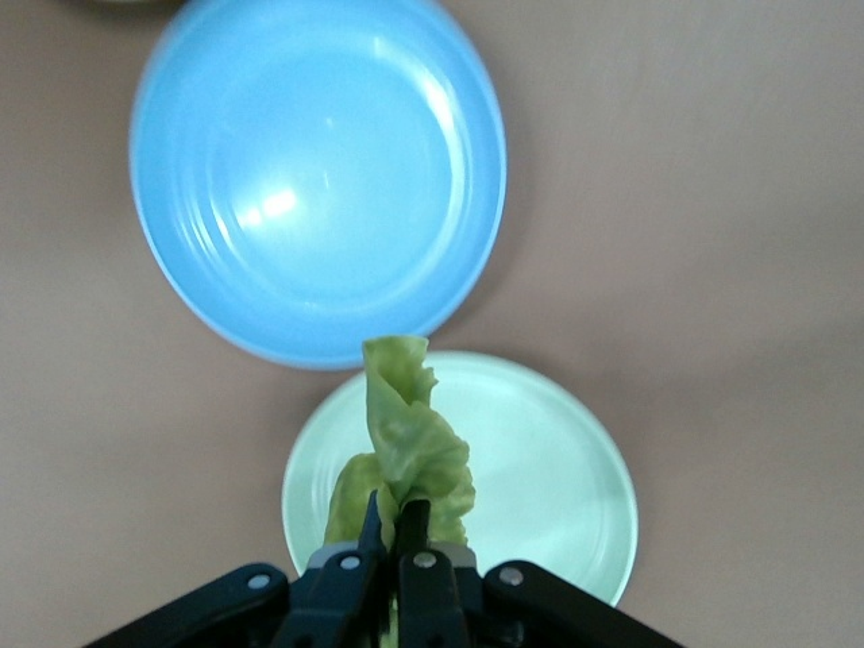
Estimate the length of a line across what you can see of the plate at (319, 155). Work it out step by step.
True span: about 20.0 cm
Opposite edges: (132, 184), (505, 184)
Span in the image = 505 - 132 = 373 px
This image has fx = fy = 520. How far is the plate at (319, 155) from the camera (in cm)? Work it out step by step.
Depth = focal length * true span / span in the image = 520 * 20.0 / 373 = 27.9 cm
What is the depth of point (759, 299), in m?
0.252
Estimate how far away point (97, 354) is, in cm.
30.9
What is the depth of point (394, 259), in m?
0.274
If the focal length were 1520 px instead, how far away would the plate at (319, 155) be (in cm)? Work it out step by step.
Depth = focal length * true span / span in the image = 1520 * 20.0 / 373 = 81.5 cm
